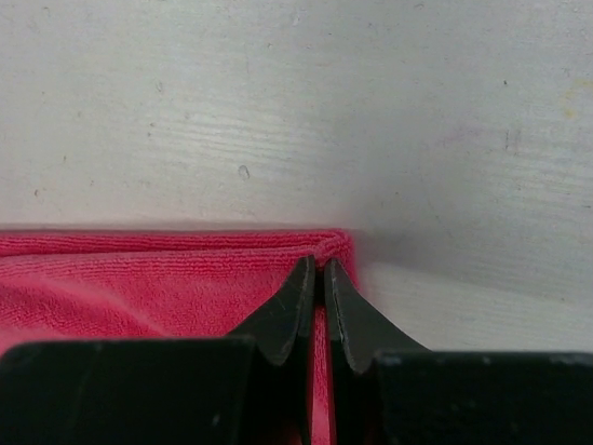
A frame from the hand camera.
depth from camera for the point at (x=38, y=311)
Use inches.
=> The camera is 8.2 inches from the point at (x=38, y=311).
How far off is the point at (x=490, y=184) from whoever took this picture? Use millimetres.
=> Close to 131 millimetres.
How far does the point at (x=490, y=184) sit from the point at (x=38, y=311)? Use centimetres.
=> Roughly 20.8 centimetres in a straight line.
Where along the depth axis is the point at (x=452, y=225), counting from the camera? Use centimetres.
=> 14.1 centimetres.
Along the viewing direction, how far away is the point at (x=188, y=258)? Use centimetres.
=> The camera is 17.1 centimetres from the point at (x=188, y=258).
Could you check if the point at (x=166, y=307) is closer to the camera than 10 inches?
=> Yep
